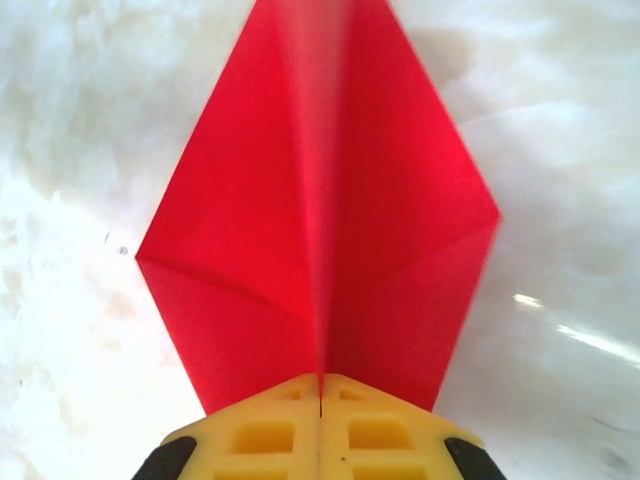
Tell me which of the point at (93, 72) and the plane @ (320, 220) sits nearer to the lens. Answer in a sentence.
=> Of the point at (93, 72) and the plane @ (320, 220), the lower depth value goes to the plane @ (320, 220).
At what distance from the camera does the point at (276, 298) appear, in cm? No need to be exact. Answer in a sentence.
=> In this image, the depth of the point at (276, 298) is roughly 13 cm.
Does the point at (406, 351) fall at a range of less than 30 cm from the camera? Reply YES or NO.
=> YES
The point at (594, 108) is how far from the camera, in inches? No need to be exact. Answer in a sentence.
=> Seen from the camera, the point at (594, 108) lies at a depth of 4 in.
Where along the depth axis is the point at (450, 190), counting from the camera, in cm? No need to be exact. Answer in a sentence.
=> In this image, the depth of the point at (450, 190) is roughly 12 cm.
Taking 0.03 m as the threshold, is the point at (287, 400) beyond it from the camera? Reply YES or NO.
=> YES
